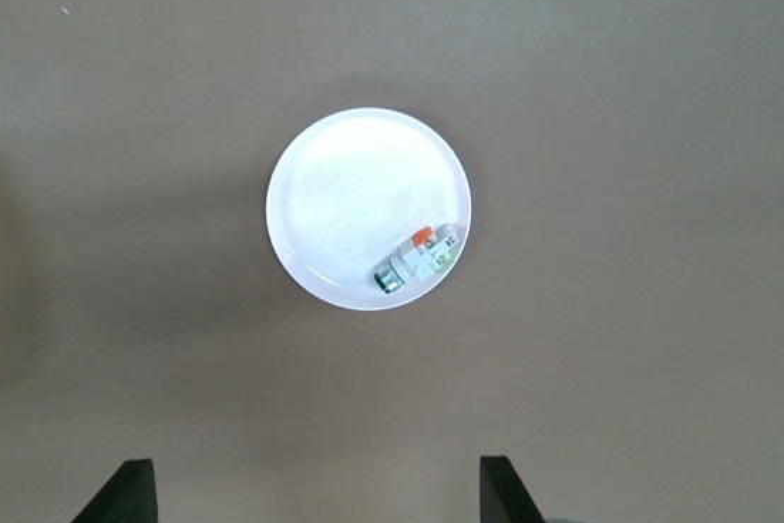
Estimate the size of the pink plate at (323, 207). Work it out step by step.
Real size ≈ 18.6 cm
Edge pixels: (266, 209), (471, 209)
Apparent size = 471 - 266 = 205 px
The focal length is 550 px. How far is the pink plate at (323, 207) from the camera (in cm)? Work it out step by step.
Depth = focal length * real size / apparent size = 550 * 18.6 / 205 = 49.9 cm
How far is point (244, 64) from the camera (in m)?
0.476
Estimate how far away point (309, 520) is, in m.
0.618
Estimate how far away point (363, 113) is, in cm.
47.5
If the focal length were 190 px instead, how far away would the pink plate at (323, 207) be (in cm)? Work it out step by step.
Depth = focal length * real size / apparent size = 190 * 18.6 / 205 = 17.2 cm
